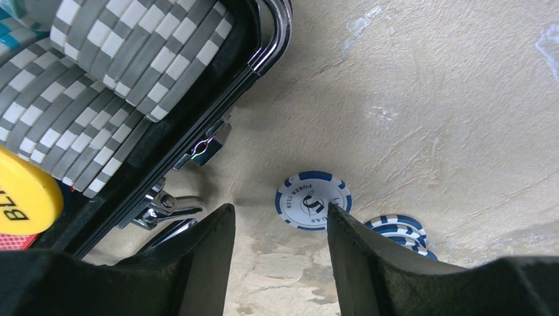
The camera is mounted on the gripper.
the yellow disc left-right relation to gripper = Left.
left/right shift for the blue-and-white chip at pixel (313, 189) = Right by 17 millimeters.
TCP approach distance the blue-and-white chip at pixel (313, 189) = 8 millimeters.
the yellow disc camera distance = 106 millimeters.
